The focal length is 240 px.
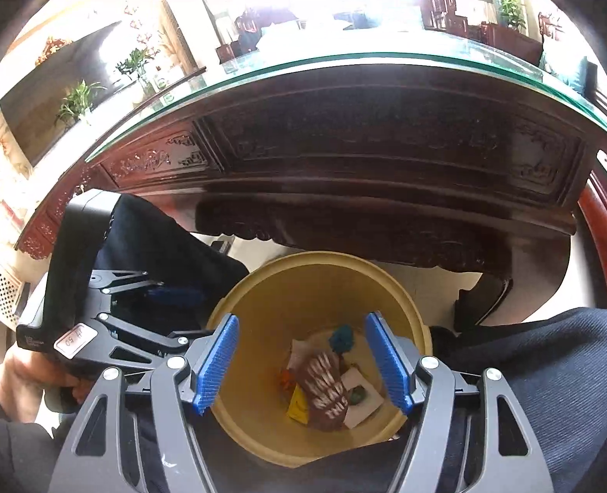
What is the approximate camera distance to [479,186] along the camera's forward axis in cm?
19.3

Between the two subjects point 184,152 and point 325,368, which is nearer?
point 184,152

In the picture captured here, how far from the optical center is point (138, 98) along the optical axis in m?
1.55

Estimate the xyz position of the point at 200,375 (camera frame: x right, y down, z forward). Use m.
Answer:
(-0.037, 0.046, 0.071)

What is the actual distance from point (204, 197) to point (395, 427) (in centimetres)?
42.6

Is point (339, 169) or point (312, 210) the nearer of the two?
point (339, 169)

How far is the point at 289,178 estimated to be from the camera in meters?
0.29

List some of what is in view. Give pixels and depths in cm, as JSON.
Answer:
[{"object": "bin", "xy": [270, 290], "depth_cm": 36.0}, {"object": "yellow carton", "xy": [298, 408], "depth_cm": 38.4}]

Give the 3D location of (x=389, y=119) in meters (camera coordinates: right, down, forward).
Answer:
(0.078, -0.115, 0.183)

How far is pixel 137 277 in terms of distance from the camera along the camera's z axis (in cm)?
18.9

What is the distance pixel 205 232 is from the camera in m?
0.45

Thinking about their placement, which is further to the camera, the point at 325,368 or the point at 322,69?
the point at 325,368

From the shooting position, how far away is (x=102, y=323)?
0.350 feet

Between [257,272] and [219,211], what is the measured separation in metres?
0.13

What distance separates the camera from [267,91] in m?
0.19

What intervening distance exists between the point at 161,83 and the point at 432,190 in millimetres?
2582

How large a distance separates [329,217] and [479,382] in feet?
0.85

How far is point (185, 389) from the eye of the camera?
6.3 cm
